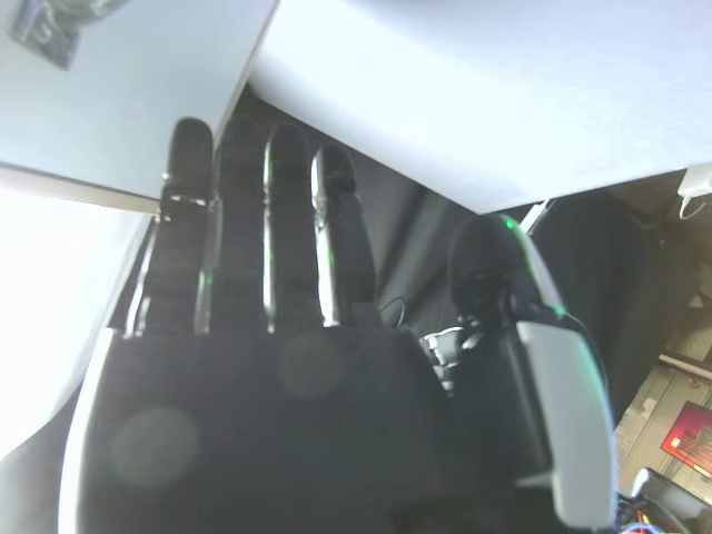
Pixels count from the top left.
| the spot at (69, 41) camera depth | 0.161 meters |
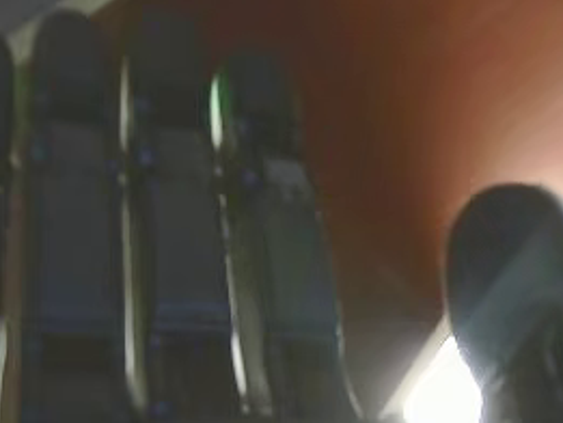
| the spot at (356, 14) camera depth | 0.310 meters |
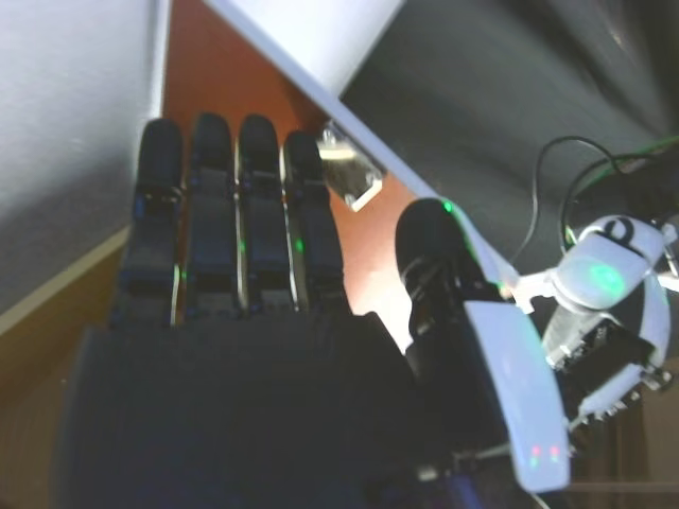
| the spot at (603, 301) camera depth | 0.144 meters |
